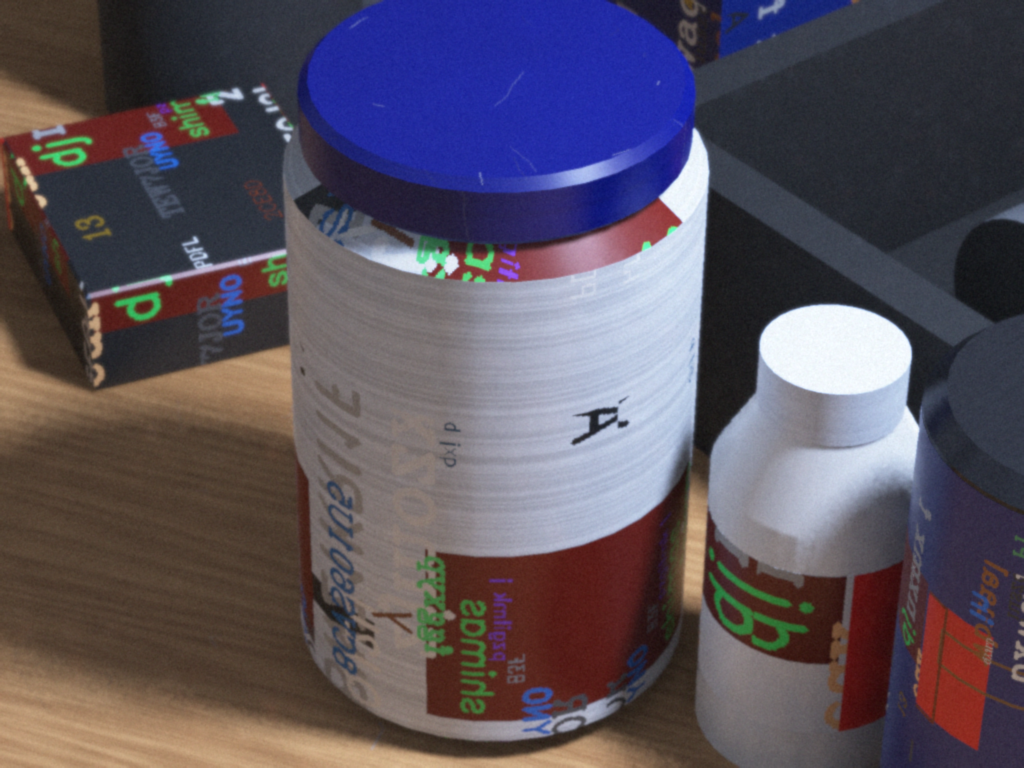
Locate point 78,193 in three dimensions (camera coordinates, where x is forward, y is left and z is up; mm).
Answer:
(770, 110, 48)

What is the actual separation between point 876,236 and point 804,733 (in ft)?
0.643

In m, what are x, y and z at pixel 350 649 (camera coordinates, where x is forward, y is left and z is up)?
(0.645, 0.034, -0.056)

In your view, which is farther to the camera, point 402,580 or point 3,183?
point 3,183

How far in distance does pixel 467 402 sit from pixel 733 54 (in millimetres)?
181

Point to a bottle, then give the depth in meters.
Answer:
(808, 546), 0.605 meters

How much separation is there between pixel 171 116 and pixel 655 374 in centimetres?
23.8

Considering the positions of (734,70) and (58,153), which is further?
(58,153)

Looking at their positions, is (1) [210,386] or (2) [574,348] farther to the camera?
(1) [210,386]

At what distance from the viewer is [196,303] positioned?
74.8 centimetres

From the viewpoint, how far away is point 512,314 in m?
0.578

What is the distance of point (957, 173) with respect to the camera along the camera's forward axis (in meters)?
0.801

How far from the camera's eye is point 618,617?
2.087 feet

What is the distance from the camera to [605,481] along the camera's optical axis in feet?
2.004

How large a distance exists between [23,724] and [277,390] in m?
0.130

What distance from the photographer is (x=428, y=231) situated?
0.573 metres

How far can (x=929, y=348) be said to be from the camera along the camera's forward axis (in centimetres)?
65.0

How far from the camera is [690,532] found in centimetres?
71.0
